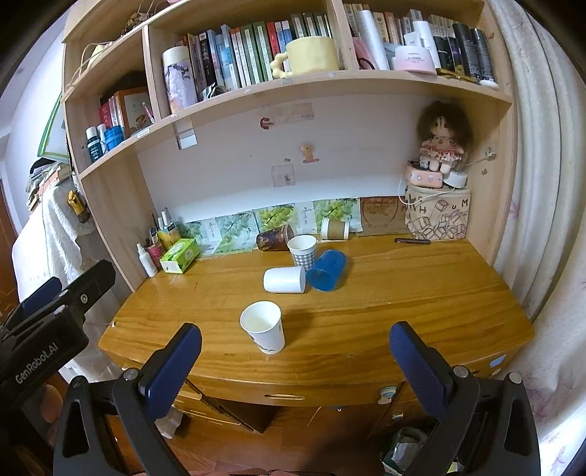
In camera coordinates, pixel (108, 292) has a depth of 58.5 centimetres.
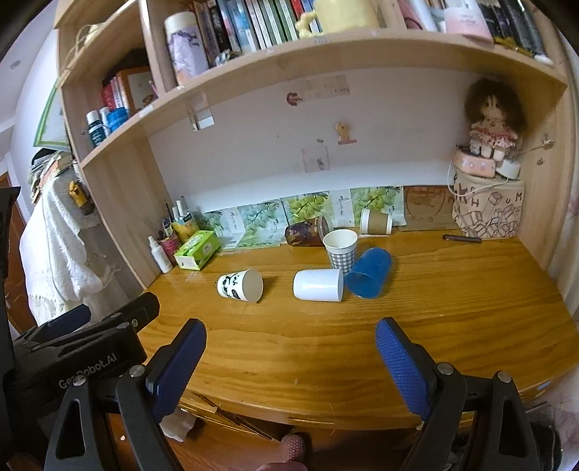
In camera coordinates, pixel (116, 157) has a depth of 53.1 centimetres.
